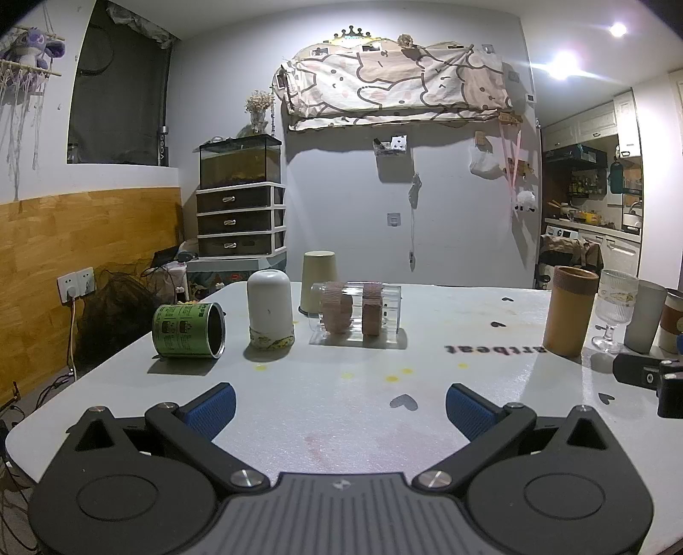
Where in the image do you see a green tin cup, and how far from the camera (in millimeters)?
(187, 330), 364 millimeters

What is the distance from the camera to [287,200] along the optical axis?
1304mm

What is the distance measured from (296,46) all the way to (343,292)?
52.73 inches

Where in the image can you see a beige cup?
(319, 277)

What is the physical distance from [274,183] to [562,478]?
1.246 meters

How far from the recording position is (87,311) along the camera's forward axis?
74.9 cm

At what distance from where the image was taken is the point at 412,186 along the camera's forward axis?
1.215 meters

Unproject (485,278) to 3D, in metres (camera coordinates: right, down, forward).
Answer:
(0.629, -0.144, 1.283)

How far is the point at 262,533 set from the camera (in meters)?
0.045

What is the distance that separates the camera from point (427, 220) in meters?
1.253

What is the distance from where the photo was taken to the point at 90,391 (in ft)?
0.969

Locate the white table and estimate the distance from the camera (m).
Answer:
[341, 427], 0.276 m

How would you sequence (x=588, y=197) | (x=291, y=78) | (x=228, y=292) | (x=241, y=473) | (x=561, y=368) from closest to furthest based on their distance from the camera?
(x=241, y=473)
(x=561, y=368)
(x=228, y=292)
(x=291, y=78)
(x=588, y=197)

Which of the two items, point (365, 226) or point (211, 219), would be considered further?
point (365, 226)

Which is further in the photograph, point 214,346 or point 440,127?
point 440,127

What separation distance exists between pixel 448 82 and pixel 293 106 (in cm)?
65.1

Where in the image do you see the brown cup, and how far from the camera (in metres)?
[570,316], 0.357 metres

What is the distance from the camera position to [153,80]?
1.053 meters

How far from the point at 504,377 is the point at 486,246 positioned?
105.3 cm

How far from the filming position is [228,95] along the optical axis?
1171mm

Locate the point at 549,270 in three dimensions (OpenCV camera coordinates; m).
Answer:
(0.978, -0.194, 1.254)

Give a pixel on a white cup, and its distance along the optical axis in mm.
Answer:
(269, 315), 416 mm
